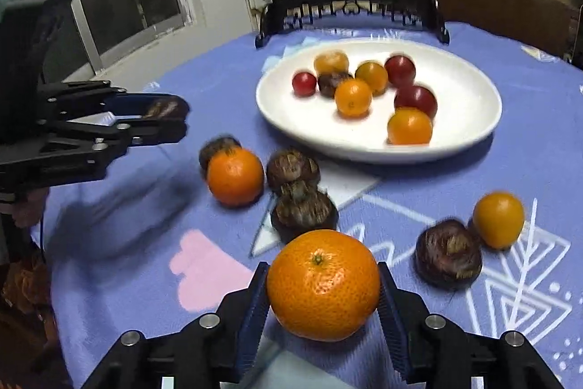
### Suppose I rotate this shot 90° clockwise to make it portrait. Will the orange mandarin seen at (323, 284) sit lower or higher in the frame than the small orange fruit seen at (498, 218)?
higher

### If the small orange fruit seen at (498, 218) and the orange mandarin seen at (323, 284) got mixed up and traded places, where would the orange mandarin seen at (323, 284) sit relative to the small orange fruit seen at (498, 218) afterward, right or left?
right

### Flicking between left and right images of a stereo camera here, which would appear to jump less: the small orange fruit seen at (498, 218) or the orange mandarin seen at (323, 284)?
the small orange fruit

